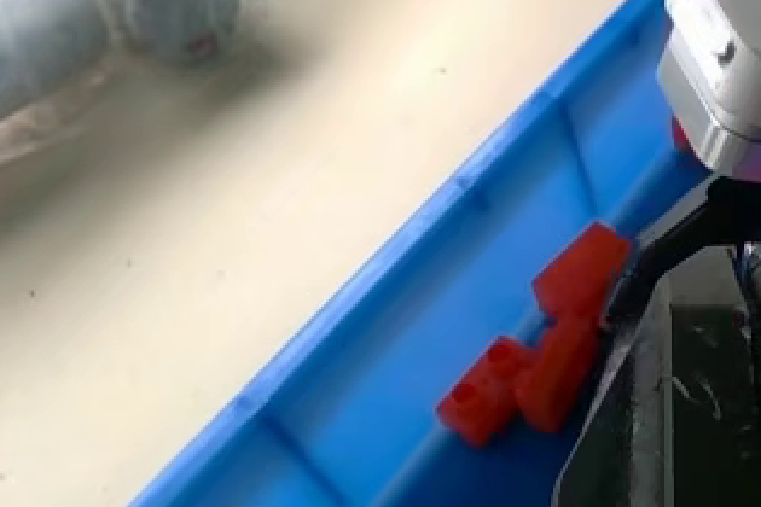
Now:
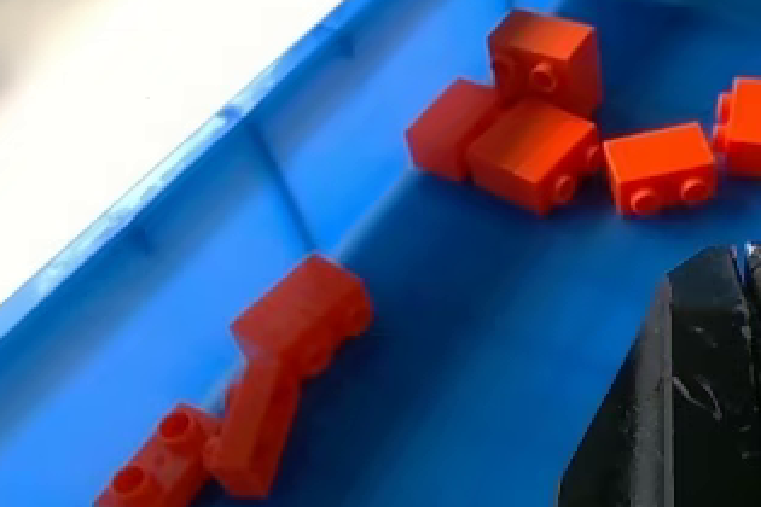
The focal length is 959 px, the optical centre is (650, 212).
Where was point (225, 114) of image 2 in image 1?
[540, 95]
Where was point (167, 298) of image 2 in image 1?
[493, 249]
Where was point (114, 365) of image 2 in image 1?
[454, 301]
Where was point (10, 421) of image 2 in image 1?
[387, 340]
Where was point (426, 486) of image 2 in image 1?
hidden
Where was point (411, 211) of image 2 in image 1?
[675, 183]
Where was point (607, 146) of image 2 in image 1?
out of view
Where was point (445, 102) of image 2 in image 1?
hidden
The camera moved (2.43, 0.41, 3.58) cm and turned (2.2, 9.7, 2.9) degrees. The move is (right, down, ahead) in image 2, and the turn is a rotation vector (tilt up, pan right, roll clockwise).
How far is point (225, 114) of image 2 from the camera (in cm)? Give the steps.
Match in image 1: (540, 95)
Lens distortion: small
Corrected for the turn = (540, 95) rotated by (-2.2, -9.7, -2.9) degrees = (366, 139)
Disparity in x = 366 - 225 = 141 px
Pixels from centre = 366 - 650 = -284 px
Depth = (focal length * move right - pixels from centre * move ahead) / disparity = (959 * 2.43 - (-284) * 3.58) / 141 = (2330.37 - (-1016.72)) / 141 = 3347.09 / 141 = 23.7 cm
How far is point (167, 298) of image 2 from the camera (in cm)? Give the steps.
Match in image 1: (493, 249)
Lens distortion: small
Corrected for the turn = (493, 249) rotated by (-2.2, -9.7, -2.9) degrees = (322, 301)
Disparity in x = 322 - 167 = 155 px
Pixels from centre = 322 - 650 = -328 px
Depth = (focal length * move right - pixels from centre * move ahead) / disparity = (959 * 2.43 - (-328) * 3.58) / 155 = (2330.37 - (-1174.24)) / 155 = 3504.61 / 155 = 22.6 cm
